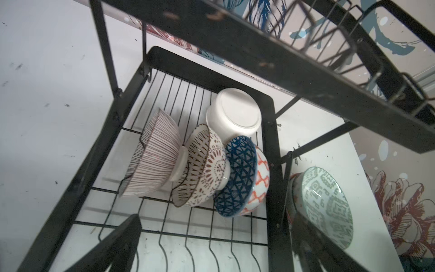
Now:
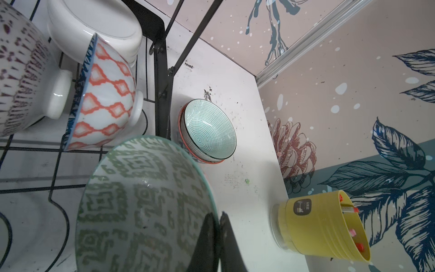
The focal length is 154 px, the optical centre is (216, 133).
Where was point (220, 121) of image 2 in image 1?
[320, 192]
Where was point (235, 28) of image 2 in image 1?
hidden
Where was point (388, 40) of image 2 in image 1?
out of view
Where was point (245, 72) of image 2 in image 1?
[332, 115]
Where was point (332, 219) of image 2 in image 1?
out of view
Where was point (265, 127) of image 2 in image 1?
[365, 183]
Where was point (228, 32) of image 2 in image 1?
hidden
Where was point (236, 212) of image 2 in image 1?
out of view
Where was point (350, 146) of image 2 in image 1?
out of view
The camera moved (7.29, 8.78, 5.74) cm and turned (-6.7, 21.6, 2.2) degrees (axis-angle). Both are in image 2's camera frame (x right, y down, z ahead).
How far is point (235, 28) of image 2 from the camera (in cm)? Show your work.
In image 1: hidden, so can't triangulate
Depth by eye: about 53.0 cm
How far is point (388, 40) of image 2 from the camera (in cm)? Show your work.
In image 1: out of view, so can't triangulate
Depth by eye: about 41.2 cm
